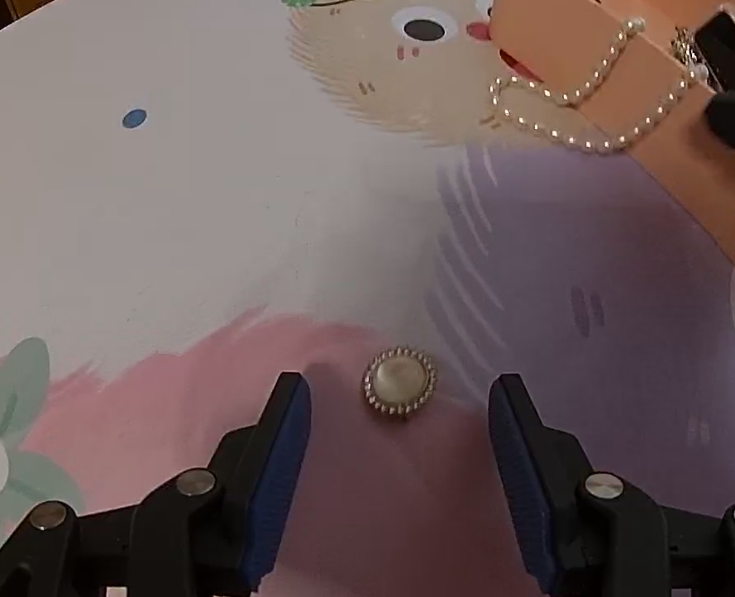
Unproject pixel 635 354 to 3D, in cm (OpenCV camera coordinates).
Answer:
(8.0, 1.8, 13.8)

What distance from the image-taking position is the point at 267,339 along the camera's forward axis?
0.138m

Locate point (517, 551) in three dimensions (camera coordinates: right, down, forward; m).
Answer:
(0.037, 0.065, 0.114)

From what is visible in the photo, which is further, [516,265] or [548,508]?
[516,265]

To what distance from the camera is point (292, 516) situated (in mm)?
118

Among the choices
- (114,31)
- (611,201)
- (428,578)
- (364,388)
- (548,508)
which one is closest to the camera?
(548,508)

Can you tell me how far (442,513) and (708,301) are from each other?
0.114 metres

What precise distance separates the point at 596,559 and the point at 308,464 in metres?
0.076

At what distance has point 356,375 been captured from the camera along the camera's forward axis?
5.29 inches

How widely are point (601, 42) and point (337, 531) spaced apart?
0.178 metres

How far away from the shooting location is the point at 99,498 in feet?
0.381

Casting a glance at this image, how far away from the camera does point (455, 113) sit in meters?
0.177

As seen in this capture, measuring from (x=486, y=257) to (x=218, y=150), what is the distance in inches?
3.83

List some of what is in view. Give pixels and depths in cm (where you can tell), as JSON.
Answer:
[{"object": "white pearl strand", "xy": [598, 145]}, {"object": "pearl brooch", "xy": [400, 383], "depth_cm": 13.3}, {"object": "table", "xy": [164, 230], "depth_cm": 15.2}]

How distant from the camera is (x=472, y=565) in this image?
0.113 m

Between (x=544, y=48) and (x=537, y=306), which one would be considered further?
(x=544, y=48)

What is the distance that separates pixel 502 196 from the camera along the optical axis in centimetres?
16.1

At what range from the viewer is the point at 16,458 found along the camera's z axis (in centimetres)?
11.8
